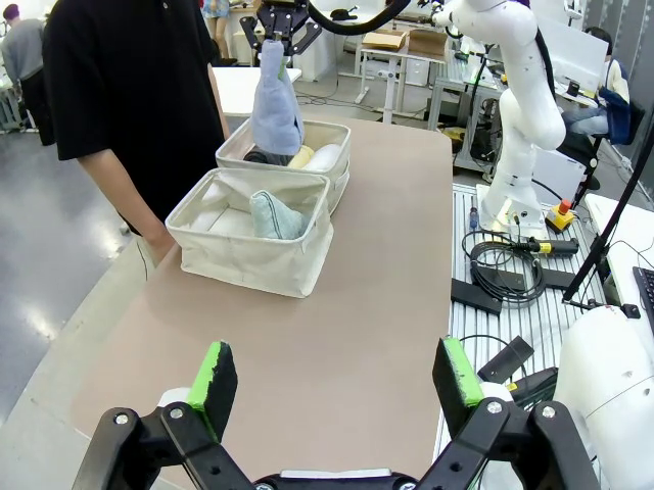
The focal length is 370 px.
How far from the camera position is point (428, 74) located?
12.567 feet

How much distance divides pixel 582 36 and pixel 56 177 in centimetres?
447.2

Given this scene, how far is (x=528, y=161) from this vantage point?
93.3cm

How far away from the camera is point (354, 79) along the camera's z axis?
171.99 inches

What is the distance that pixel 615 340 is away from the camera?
1.088 ft

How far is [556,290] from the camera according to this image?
88.0 centimetres

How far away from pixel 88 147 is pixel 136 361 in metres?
0.42

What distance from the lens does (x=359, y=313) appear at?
66.0 cm

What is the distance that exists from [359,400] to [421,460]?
0.449 ft

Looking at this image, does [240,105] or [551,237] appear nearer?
[551,237]

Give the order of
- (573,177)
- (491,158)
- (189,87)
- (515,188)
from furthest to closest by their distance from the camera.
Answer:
(491,158) > (573,177) > (515,188) > (189,87)

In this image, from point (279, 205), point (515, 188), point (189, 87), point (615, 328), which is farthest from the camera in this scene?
point (515, 188)

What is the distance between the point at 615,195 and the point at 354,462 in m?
3.46

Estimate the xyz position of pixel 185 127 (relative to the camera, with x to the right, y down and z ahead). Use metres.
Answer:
(-0.329, -0.289, 0.796)

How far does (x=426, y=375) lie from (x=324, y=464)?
0.22 m

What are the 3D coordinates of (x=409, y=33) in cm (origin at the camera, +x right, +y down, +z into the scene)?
(71.1, -184.0, 271.6)

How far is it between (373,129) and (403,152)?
0.17 m

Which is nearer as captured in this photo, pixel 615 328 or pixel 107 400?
pixel 615 328

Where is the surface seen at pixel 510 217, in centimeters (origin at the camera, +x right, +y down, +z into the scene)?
(56.5, -9.7, 103.2)

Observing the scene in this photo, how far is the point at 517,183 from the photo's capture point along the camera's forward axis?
970 millimetres

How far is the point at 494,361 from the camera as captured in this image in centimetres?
72.8

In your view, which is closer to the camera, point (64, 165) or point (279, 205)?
point (279, 205)

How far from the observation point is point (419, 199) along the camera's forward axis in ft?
2.97
